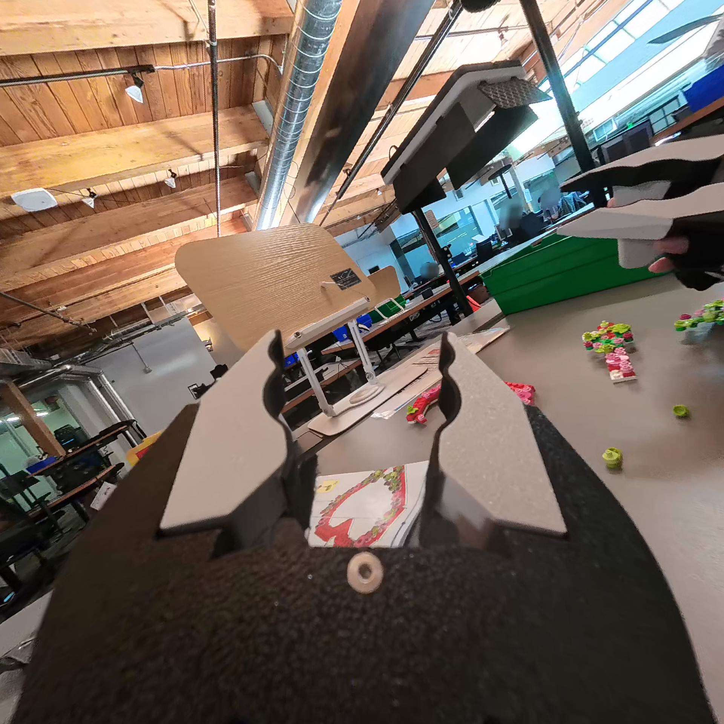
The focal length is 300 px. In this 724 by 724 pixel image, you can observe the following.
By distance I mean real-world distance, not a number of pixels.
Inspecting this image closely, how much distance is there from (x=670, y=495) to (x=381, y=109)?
532.3 cm

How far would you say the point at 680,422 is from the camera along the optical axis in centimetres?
19.3

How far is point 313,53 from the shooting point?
211.1 centimetres

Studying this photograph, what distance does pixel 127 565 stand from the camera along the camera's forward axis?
0.054 m

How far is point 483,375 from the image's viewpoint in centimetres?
10.2

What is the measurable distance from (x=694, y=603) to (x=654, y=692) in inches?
4.90

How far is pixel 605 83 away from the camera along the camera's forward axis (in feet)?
15.618

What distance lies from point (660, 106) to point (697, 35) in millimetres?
710

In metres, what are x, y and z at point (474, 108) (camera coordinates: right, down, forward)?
(0.200, -0.451, 0.540)

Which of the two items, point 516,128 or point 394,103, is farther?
point 394,103

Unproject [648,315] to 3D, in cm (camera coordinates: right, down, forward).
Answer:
(32.5, -5.3, 34.5)

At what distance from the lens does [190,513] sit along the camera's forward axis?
0.202 feet

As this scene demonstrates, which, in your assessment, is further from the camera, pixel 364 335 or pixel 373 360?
pixel 373 360

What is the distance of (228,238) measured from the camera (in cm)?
52.2

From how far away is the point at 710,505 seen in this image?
5.66 inches

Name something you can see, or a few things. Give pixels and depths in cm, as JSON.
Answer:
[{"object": "open instruction booklet", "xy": [360, 505], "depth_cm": 27.2}, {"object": "wooden book stand", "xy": [274, 282], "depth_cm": 52.7}, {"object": "green bin", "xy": [568, 274], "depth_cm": 51.3}]

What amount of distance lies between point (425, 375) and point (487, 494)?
0.478m

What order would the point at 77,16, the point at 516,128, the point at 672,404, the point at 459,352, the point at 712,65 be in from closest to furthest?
the point at 459,352
the point at 672,404
the point at 516,128
the point at 712,65
the point at 77,16
